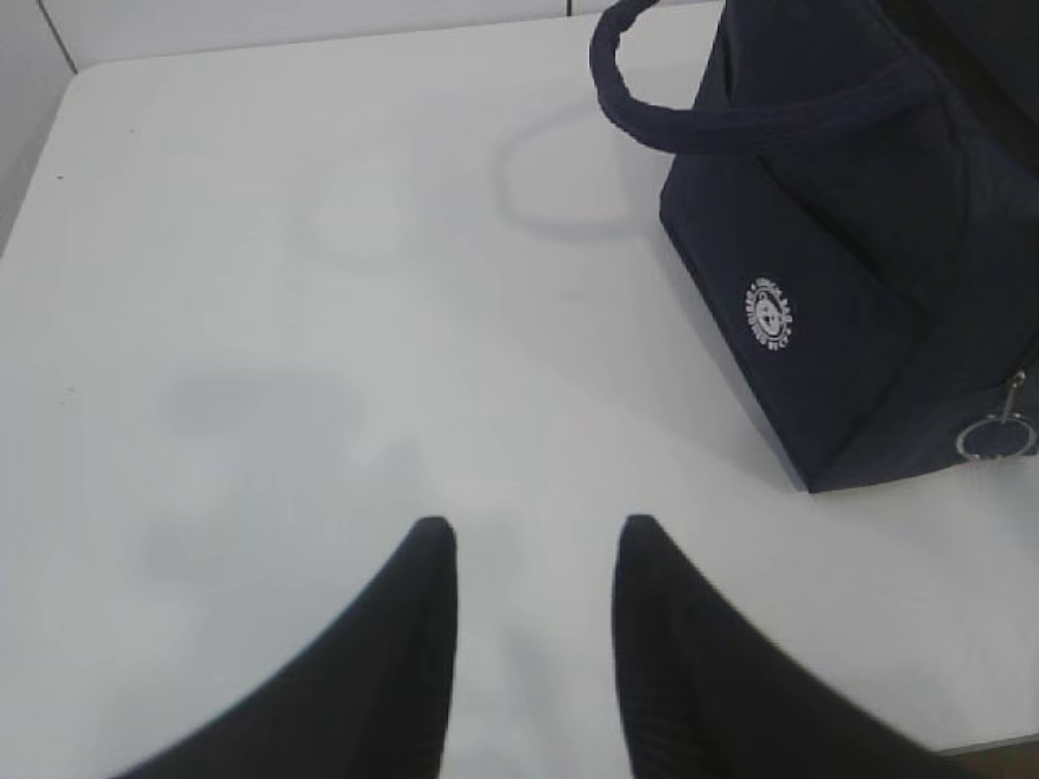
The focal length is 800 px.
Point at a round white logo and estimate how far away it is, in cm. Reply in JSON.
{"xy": [770, 317], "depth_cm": 40.0}
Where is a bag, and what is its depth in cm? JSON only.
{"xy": [849, 202], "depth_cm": 32.6}
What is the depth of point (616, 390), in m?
0.444
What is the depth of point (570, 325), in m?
0.474
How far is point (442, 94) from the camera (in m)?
0.612
